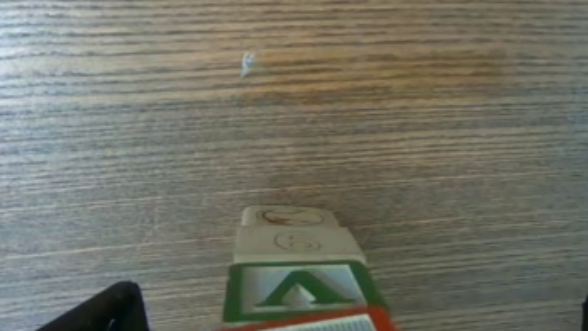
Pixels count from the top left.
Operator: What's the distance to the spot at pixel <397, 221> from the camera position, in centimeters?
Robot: 18.8 cm from the camera.
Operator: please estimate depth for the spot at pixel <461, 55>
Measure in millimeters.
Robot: I'd estimate 179 mm.
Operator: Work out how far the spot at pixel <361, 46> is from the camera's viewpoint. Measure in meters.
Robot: Looks like 0.178 m.
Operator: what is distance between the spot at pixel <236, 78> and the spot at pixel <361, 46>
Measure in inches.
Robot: The distance is about 1.7 in.
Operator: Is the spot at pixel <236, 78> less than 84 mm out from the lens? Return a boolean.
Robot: False
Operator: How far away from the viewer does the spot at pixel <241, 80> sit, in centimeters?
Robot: Depth: 18.0 cm.
